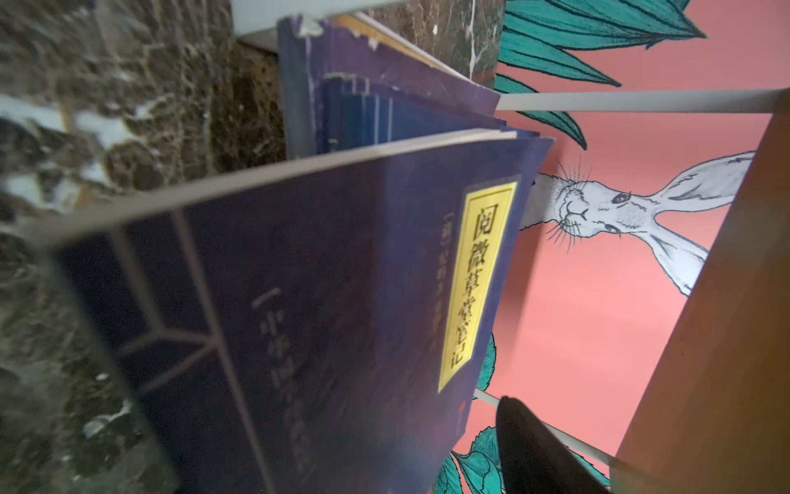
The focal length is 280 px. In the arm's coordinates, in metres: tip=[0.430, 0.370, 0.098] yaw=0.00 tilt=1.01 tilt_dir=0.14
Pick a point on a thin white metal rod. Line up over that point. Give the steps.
Thin white metal rod: pixel (646, 98)
Spot straight below the gripper: (251, 338)
Gap right in the image: about 0.205 m
Gap up in the image: about 0.109 m
Image right, in the arm's axes = (cos(yaw), sin(yaw)) = (cos(0.00), sin(0.00)) = (1.000, 0.000)
Image up, in the arm's axes = (-sin(yaw), cos(yaw)) = (0.000, 1.000)
Move = gap right * image right + gap up * image up = 0.205 * (1.000, 0.000) + 0.109 * (0.000, 1.000) = (0.205, 0.109) m
Goal = tip + move = (0.430, 0.370) + (0.205, 0.109) = (0.635, 0.479) m
Distance to move = sqrt(0.205^2 + 0.109^2) = 0.232 m
Lined up to begin with (within 0.02 m)? 0.232 >= 0.02, so no
